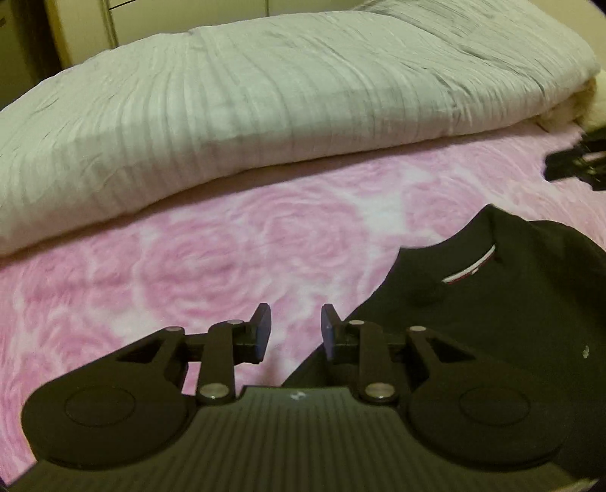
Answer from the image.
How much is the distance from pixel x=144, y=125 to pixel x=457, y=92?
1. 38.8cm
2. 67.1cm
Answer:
1
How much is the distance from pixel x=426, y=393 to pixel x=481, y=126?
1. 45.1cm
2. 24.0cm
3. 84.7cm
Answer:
1
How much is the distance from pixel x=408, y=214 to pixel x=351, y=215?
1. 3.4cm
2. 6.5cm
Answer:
2
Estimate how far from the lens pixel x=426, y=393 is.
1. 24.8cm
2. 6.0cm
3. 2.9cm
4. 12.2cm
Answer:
2
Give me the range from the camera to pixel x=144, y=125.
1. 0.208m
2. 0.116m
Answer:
1
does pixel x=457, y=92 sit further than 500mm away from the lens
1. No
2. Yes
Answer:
1
